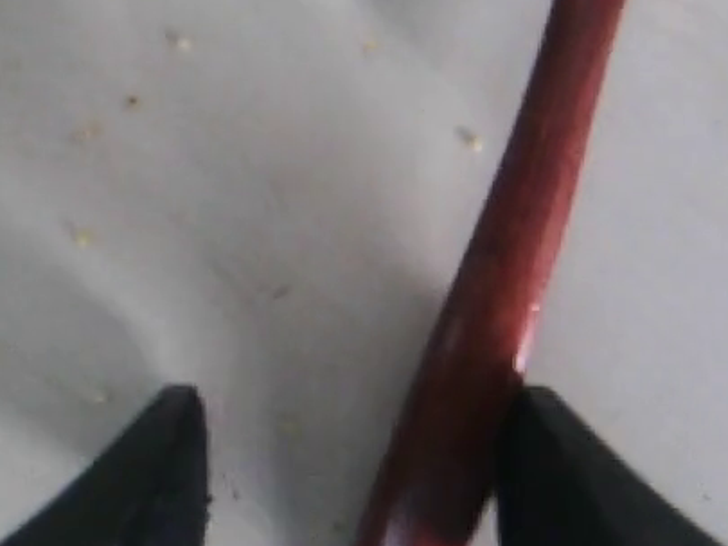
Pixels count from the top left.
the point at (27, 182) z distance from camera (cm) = 11.8
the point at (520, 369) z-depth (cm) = 12.1
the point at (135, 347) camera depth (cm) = 12.4
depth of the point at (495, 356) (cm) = 11.7
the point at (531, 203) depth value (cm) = 11.7
